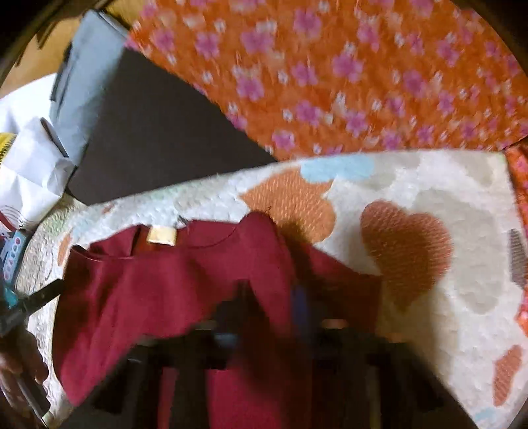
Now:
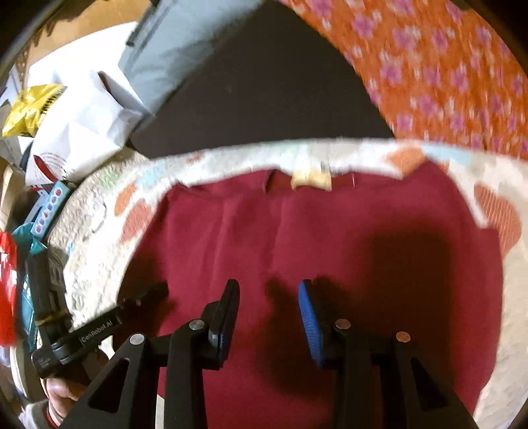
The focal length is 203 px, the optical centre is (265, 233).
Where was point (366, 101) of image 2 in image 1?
[232, 129]
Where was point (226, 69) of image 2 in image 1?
[113, 125]
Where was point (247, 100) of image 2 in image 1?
[134, 151]
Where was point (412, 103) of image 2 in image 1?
[286, 115]
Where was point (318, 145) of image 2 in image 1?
[188, 188]
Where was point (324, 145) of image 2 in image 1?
[194, 187]
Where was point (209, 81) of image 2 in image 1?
[105, 136]
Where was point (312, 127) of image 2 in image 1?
[188, 168]
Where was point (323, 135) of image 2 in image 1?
[201, 174]
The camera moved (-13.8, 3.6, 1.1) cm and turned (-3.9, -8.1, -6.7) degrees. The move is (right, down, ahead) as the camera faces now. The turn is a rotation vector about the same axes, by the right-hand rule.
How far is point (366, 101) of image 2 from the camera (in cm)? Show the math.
Match in image 1: (232, 129)
Lens distortion: too large to triangulate
Estimated depth ≈ 22.0 cm
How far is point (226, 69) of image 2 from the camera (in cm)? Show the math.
Match in image 1: (113, 125)
Lens distortion: too large to triangulate
Estimated depth ≈ 24.7 cm
